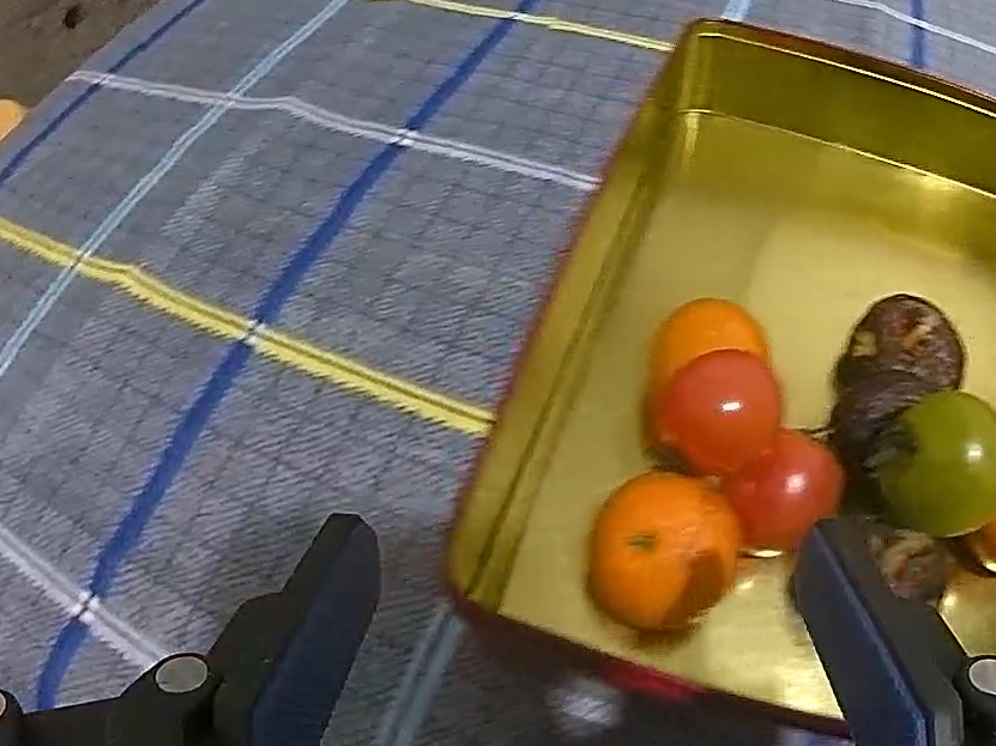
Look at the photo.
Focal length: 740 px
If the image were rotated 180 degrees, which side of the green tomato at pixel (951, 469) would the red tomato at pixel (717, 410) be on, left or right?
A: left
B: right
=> B
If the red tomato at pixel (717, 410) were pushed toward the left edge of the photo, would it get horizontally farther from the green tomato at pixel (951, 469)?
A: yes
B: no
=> A
